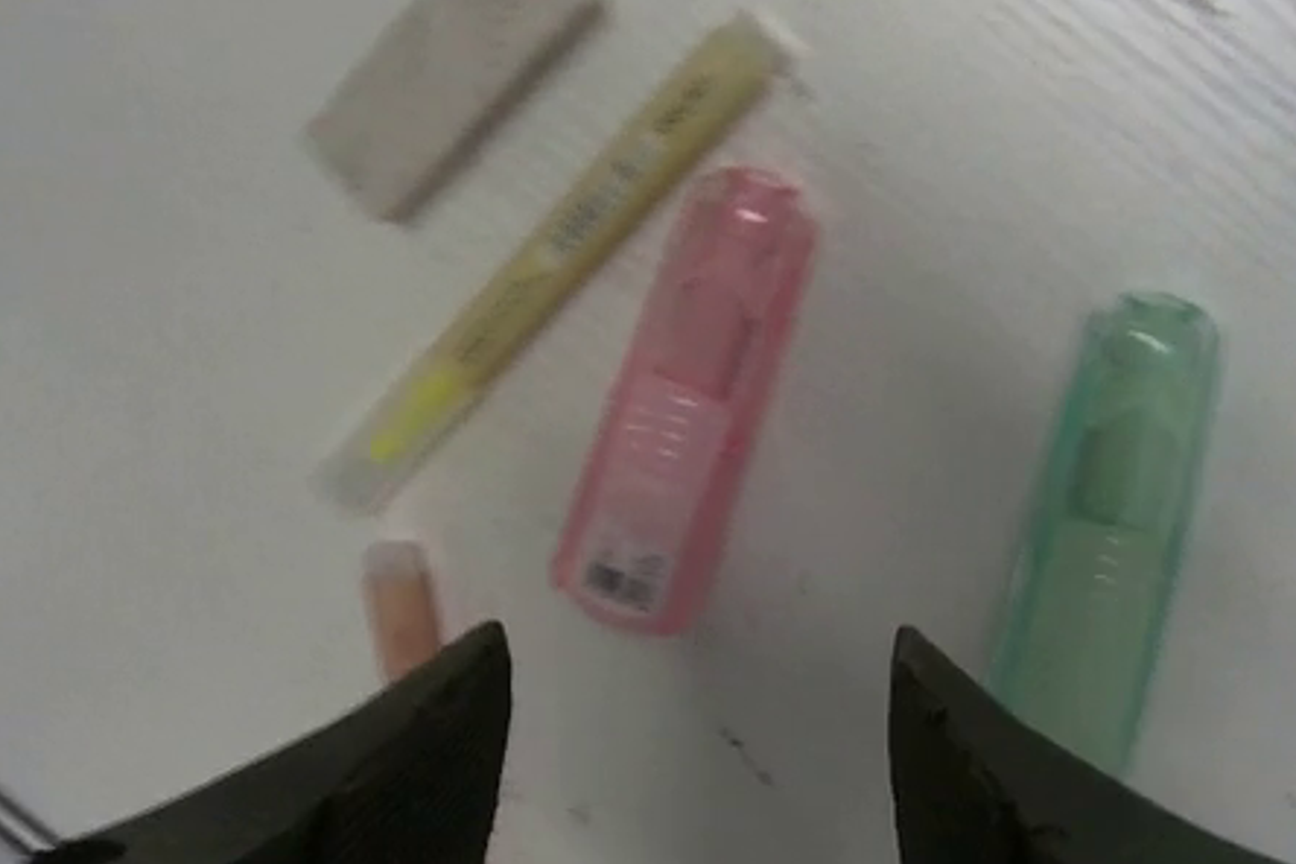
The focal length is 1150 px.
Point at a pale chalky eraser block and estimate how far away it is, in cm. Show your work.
Location: (500, 10)
Endpoints: (400, 15), (504, 113)
Span in the image = √((504 - 400)² + (113 - 15)²) = 143 px
Real span ≈ 2.2 cm
Depth = focal length × real span / span in the image = 1150 × 2.2 / 143 = 17.7 cm
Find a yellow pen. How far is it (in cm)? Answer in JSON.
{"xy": [734, 65], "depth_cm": 18.0}
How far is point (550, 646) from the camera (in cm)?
23.1
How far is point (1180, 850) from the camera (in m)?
0.079
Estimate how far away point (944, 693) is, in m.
0.119
